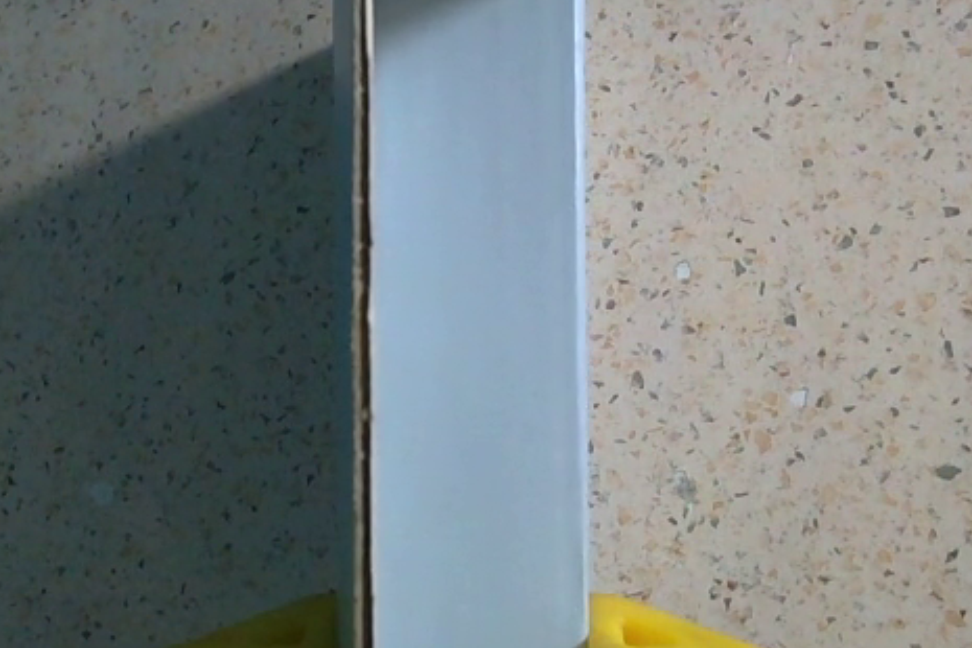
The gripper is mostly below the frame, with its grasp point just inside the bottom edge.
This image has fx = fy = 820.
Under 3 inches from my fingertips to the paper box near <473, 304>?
yes
